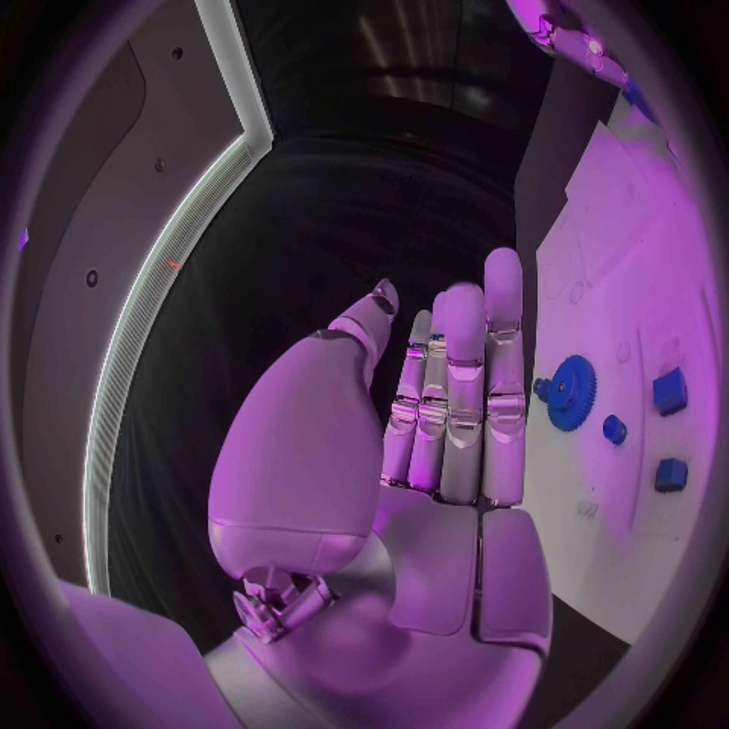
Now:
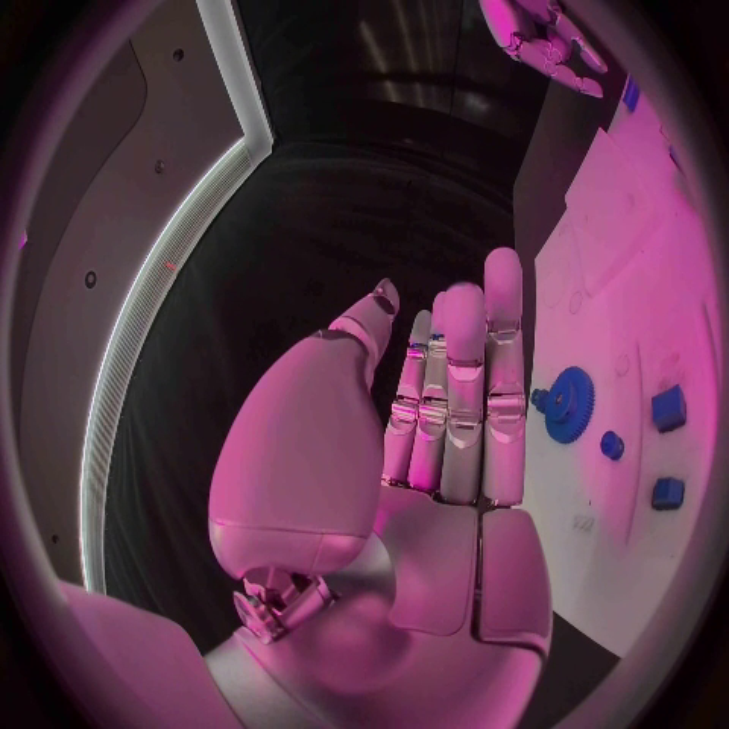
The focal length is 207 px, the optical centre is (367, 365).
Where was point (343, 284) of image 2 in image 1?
[345, 279]
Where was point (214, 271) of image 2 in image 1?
[215, 268]
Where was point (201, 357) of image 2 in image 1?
[203, 354]
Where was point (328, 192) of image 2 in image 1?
[329, 187]
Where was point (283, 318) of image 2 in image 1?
[284, 313]
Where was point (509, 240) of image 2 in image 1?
[511, 233]
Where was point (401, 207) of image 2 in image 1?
[402, 201]
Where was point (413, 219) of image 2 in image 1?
[414, 213]
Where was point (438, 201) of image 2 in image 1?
[438, 195]
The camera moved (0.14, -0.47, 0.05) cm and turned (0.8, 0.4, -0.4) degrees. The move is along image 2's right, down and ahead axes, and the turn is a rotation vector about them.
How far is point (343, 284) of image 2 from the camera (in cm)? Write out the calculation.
Match in image 1: (345, 279)
Lens distortion: too large to triangulate
Depth by eye ≈ 71.3 cm
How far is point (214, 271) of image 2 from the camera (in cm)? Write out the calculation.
Match in image 1: (215, 268)
Lens distortion: too large to triangulate
Depth by eye ≈ 86.9 cm
